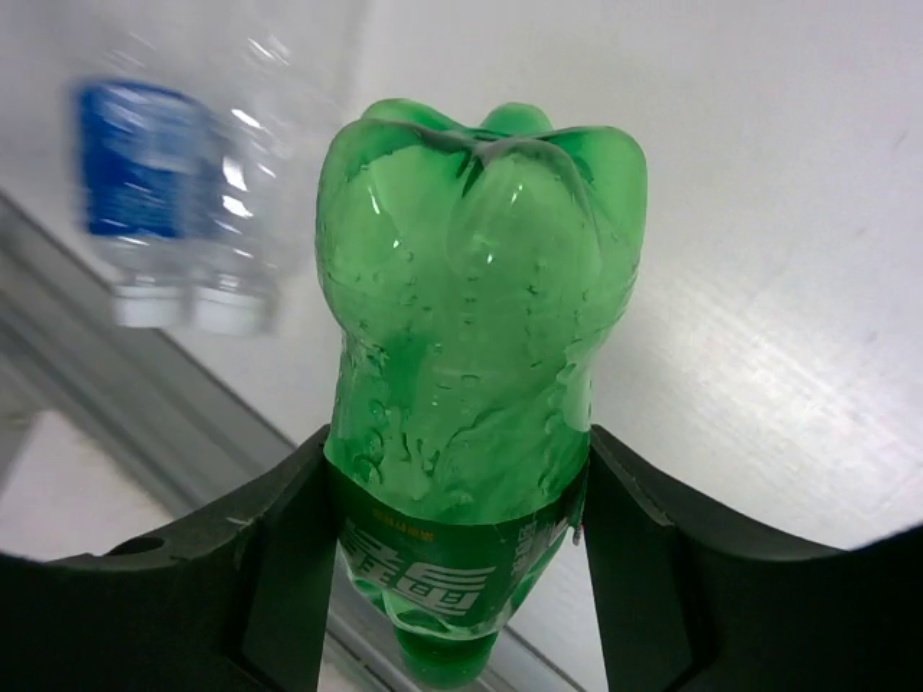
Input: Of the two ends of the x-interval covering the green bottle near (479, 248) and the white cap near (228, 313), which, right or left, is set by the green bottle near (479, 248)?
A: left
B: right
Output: B: right
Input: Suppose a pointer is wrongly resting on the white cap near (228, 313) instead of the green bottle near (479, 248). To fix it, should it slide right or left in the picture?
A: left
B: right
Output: B: right
